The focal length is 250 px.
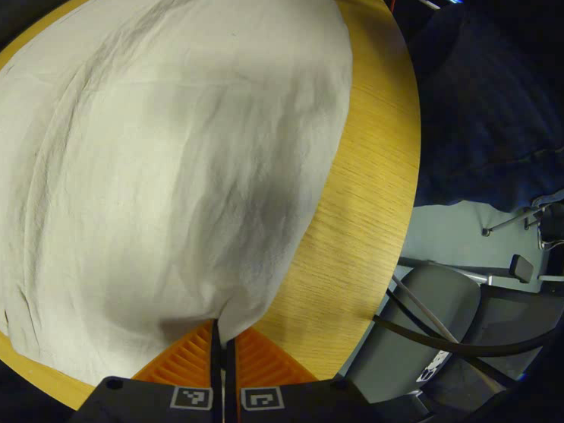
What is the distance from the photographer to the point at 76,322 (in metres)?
0.10

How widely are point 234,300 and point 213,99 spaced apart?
129mm

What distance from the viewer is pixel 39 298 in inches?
3.73

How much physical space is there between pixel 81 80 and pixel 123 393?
205mm

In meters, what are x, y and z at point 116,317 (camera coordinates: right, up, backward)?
(-0.097, -0.075, -0.109)

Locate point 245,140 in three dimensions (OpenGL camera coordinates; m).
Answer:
(-0.018, 0.044, -0.125)

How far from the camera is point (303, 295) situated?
0.451 feet

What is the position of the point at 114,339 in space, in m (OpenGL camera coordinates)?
(-0.104, -0.096, -0.109)

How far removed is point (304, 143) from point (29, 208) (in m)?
0.18

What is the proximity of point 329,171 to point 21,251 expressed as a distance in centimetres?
21.7

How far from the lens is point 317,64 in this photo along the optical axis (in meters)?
0.14

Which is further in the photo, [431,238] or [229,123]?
[431,238]

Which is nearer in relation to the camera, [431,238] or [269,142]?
[269,142]

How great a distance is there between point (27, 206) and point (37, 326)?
10.9cm

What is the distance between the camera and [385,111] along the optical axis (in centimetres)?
15.0

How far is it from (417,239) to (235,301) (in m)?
1.07

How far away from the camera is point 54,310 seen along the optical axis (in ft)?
0.32

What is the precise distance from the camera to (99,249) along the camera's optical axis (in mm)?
107

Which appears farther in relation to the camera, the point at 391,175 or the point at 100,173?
the point at 391,175

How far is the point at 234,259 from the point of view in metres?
0.12

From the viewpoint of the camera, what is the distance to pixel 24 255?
0.303ft
